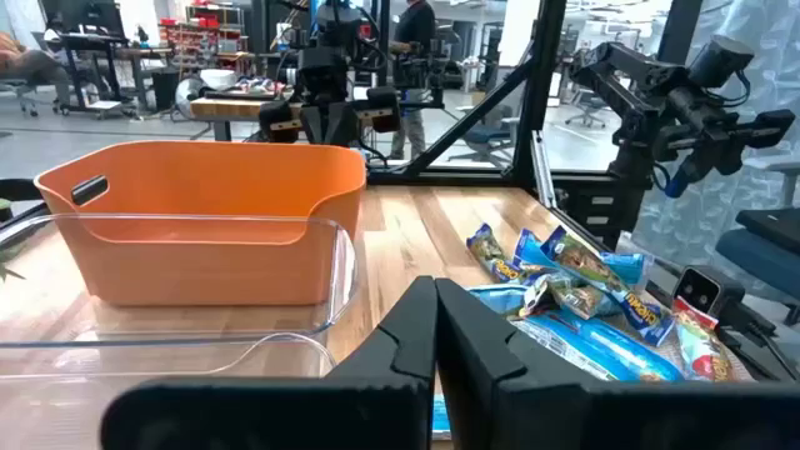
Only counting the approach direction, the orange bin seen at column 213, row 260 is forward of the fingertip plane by 220 mm.
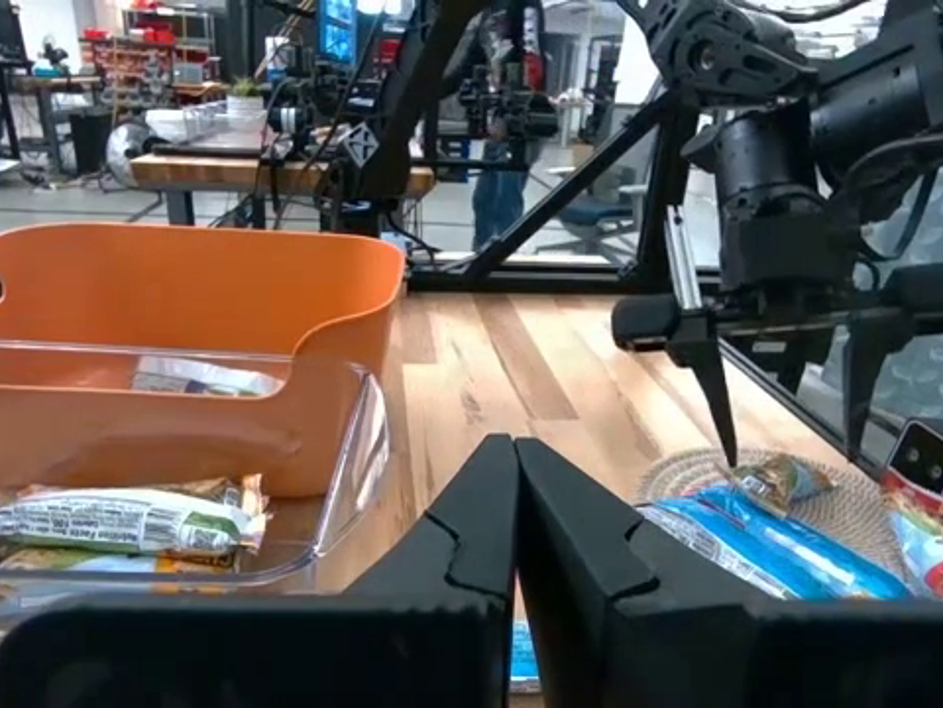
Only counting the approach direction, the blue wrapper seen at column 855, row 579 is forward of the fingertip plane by 148 mm.
